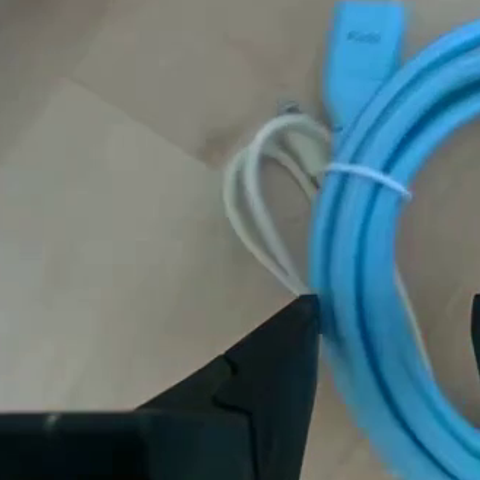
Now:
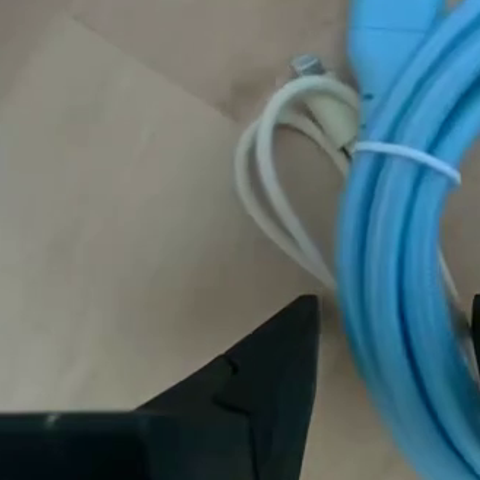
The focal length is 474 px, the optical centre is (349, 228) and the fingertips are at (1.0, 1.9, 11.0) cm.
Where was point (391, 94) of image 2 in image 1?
[357, 124]
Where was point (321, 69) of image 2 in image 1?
[299, 111]
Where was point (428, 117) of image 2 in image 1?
[385, 142]
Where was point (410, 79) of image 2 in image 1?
[373, 112]
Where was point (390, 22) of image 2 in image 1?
[356, 71]
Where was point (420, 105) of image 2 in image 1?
[379, 133]
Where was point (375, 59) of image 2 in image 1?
[344, 100]
